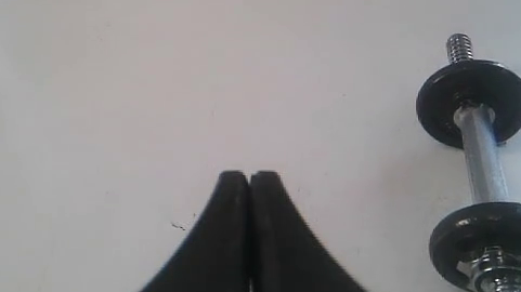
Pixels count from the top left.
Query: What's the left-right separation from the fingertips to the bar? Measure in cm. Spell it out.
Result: Right by eighteen centimetres
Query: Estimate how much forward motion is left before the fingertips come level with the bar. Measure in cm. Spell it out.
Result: Twenty-four centimetres
